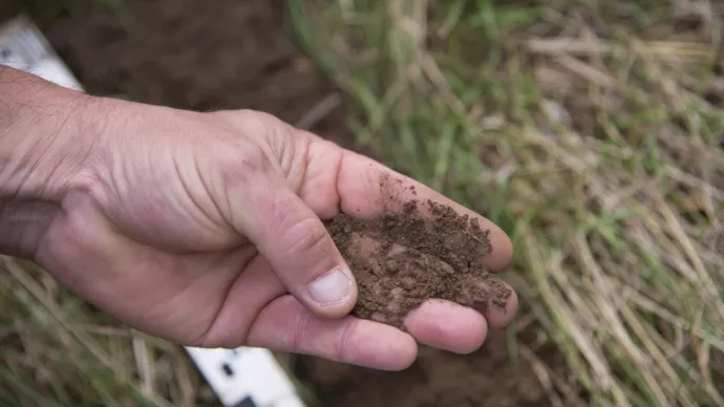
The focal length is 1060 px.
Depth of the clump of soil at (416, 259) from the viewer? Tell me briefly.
375mm or so.

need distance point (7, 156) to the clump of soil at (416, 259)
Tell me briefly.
Looks like 148mm.

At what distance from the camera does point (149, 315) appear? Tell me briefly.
Somewhere near 378mm.

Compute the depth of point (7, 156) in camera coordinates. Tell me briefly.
Depth: 370mm.

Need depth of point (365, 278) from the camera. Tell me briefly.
370mm.

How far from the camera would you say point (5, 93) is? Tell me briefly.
About 383mm.

